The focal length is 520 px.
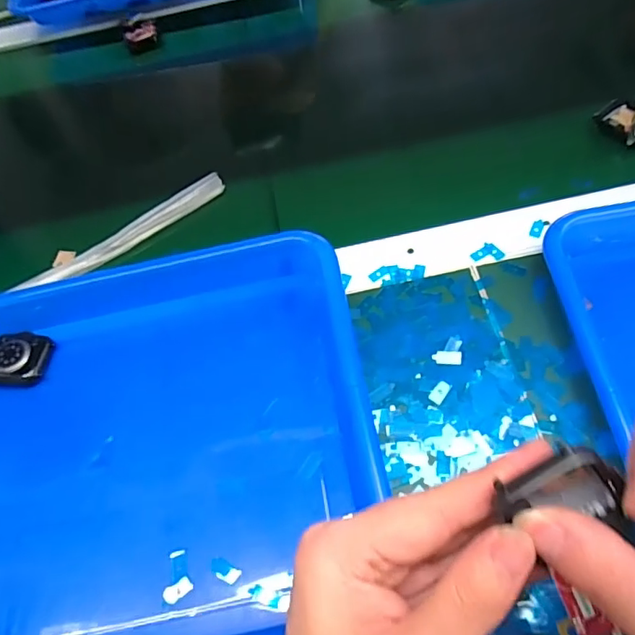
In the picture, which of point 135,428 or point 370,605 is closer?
point 370,605

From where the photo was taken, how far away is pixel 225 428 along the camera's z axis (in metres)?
0.323

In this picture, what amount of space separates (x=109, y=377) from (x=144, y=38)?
0.401 m

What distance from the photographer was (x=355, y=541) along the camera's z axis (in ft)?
0.564

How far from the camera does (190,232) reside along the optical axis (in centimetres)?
42.6

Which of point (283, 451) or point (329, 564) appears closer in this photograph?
point (329, 564)

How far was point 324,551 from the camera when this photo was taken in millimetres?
174

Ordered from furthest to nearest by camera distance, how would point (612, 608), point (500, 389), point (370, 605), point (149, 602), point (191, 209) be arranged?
point (191, 209) > point (500, 389) > point (149, 602) > point (370, 605) > point (612, 608)

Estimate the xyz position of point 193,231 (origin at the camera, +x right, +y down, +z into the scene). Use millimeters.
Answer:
(-100, -69, 426)

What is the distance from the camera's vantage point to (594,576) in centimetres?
15.0

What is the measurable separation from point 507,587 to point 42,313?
34.5 centimetres

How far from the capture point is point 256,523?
0.289 metres

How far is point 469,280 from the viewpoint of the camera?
35.1 cm

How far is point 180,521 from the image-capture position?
295 millimetres

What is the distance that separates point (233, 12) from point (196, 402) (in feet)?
1.657

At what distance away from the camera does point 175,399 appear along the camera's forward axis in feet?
1.101

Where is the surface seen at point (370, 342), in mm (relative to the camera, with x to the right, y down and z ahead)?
(35, 16, 336)

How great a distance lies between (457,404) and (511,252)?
120mm

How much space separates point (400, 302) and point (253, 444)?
133mm

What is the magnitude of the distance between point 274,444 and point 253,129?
0.828 meters

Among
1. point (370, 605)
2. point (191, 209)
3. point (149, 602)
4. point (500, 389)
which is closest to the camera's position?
point (370, 605)

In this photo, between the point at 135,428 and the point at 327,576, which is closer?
the point at 327,576

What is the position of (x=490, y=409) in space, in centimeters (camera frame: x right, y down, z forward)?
(10.2, 5.4, 30.2)
